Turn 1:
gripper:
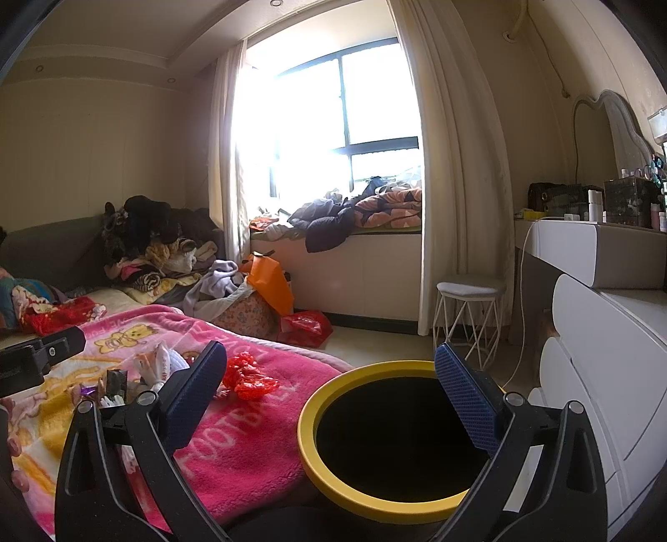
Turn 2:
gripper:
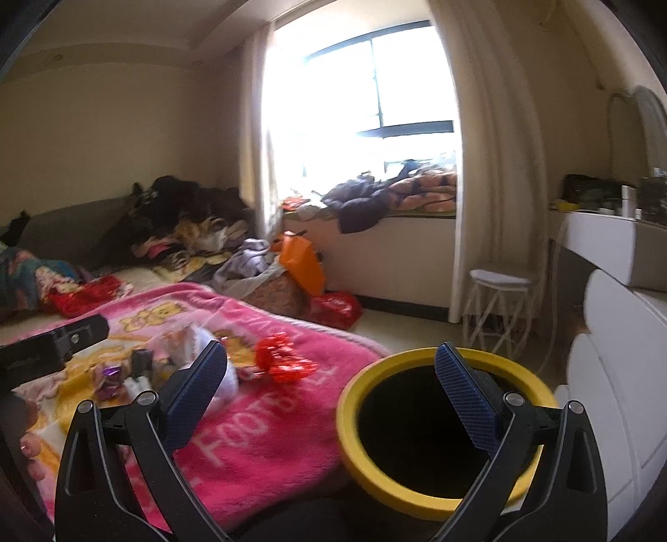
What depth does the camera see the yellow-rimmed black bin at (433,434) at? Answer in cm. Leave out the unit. 29.8
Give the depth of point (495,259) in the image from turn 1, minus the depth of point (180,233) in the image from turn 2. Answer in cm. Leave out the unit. -39.9
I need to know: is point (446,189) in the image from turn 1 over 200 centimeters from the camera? no
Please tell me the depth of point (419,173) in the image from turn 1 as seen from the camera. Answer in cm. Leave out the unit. 151.2
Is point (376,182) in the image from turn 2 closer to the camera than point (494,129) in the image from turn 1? no
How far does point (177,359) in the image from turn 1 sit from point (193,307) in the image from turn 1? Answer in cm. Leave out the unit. 126.4
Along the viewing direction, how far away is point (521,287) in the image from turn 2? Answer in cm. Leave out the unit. 82.0
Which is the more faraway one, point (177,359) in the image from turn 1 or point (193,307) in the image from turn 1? point (193,307) in the image from turn 1
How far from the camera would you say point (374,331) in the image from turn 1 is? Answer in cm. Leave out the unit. 165.9
